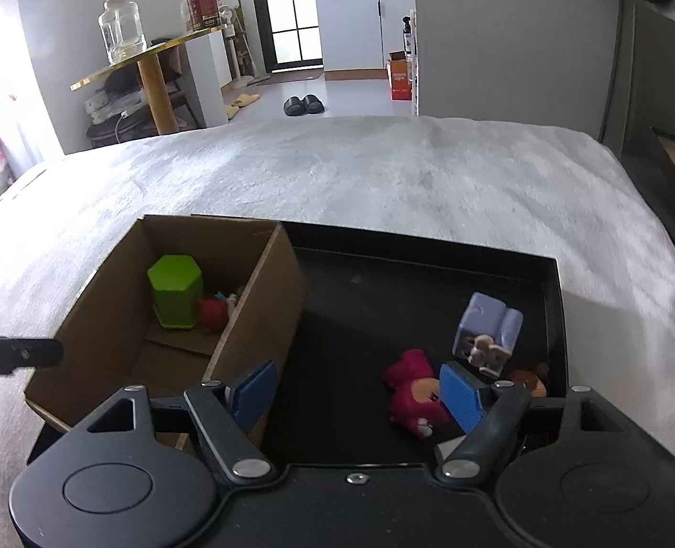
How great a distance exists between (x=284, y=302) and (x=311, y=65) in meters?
3.350

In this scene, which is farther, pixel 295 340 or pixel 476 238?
pixel 476 238

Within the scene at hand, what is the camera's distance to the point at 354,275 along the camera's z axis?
34.7cm

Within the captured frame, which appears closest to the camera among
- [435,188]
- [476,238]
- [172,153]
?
[476,238]

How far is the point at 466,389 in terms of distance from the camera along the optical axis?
9.9 centimetres

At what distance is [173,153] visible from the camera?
692 mm

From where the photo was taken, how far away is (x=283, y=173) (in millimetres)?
543

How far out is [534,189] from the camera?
431 millimetres

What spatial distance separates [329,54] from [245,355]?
9.408 ft

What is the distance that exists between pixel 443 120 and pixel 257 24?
9.993 feet

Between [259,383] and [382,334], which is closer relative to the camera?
[259,383]

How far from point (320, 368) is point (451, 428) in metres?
0.114

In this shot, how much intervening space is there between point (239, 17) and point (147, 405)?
360.3 centimetres

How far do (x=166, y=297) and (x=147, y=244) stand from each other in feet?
0.207

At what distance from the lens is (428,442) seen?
224mm

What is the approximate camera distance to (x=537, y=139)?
52.8 cm

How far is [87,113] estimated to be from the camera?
1.318 metres

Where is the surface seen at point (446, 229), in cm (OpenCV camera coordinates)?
(12.5, -5.1, 39.4)

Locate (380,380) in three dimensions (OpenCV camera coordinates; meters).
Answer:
(0.033, 0.083, 0.265)

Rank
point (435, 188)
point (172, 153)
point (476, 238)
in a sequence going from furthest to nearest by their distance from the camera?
point (172, 153)
point (435, 188)
point (476, 238)

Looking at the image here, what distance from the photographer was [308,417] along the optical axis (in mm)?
250

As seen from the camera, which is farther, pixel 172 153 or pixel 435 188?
pixel 172 153

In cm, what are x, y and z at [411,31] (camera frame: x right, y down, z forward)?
(34.0, -117.8, 140.2)
